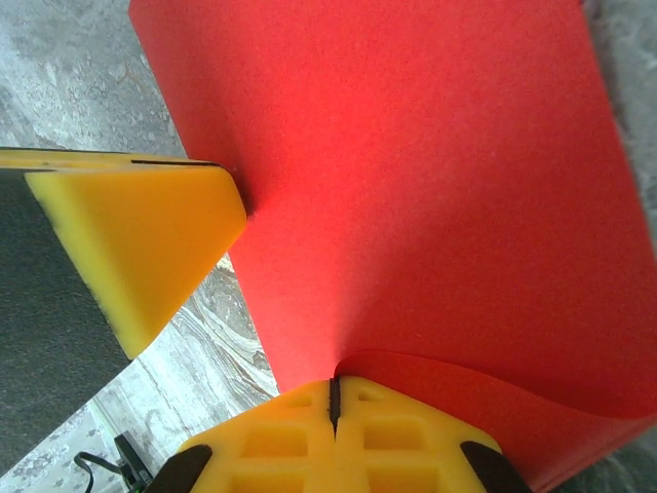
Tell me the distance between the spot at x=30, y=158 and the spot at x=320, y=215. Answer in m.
0.056 metres.

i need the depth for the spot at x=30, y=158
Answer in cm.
7.5 centimetres.

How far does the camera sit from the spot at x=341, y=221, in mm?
76 millimetres.

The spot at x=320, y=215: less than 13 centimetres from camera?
Yes.

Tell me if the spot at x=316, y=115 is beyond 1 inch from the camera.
Yes.

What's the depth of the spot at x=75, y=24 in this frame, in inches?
5.5 inches.

